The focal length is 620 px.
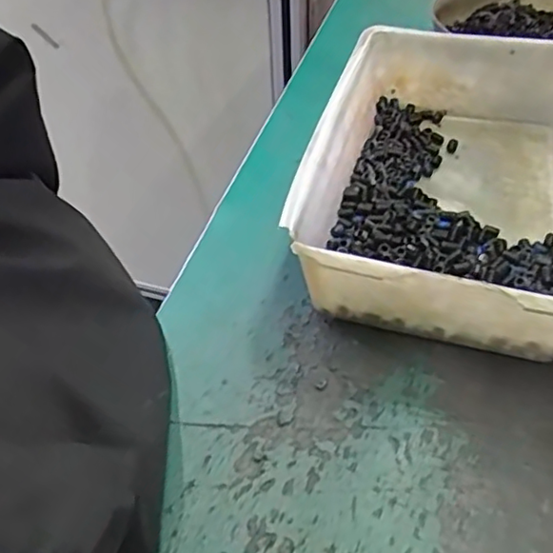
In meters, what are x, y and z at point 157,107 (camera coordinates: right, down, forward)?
(-0.148, -0.211, 0.779)

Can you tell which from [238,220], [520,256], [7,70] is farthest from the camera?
[238,220]

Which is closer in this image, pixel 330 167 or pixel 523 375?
pixel 523 375

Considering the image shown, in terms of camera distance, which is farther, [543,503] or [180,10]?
[180,10]

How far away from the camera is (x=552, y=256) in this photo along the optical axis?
298 mm

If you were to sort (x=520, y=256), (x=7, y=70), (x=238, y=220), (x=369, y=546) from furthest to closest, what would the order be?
(x=238, y=220)
(x=520, y=256)
(x=7, y=70)
(x=369, y=546)

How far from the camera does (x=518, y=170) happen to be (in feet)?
1.17

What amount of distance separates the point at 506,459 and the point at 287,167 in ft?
0.69

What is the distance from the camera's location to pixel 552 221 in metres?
0.33

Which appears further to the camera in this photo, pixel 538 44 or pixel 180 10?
pixel 180 10

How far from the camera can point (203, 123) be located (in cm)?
80.6

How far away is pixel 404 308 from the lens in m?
0.27

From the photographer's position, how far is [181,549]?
0.747ft

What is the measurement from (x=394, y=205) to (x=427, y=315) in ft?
0.26

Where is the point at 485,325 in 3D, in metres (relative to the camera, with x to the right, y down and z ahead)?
(0.087, 0.020, 0.257)

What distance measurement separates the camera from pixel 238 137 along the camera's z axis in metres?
0.82

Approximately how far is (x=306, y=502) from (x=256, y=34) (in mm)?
617

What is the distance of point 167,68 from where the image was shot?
0.76m

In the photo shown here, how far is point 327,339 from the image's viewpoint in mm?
288

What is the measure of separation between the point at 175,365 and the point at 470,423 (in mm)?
128

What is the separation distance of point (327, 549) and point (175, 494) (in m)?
0.06

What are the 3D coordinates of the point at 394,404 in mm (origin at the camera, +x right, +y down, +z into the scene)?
(49, 54, 261)

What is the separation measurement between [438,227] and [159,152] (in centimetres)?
58.8
